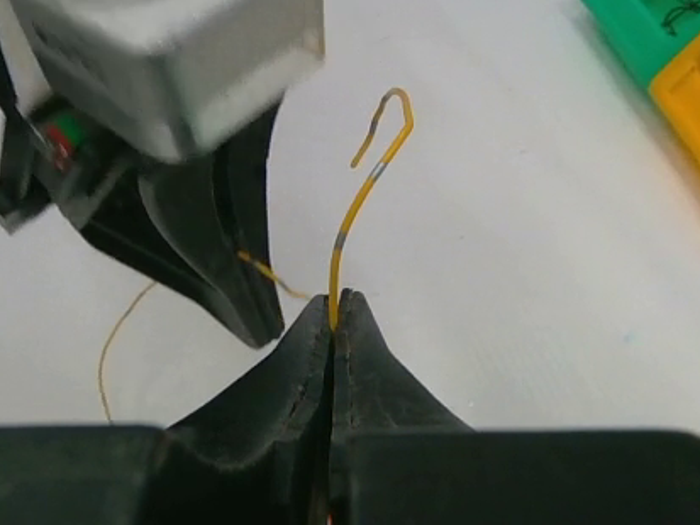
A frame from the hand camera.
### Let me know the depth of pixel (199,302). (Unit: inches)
10.0

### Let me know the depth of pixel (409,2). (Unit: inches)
20.9

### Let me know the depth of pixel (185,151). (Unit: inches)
4.6

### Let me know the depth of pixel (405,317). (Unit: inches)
14.1

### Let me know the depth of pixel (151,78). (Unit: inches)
4.1

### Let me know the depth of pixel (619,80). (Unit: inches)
17.5

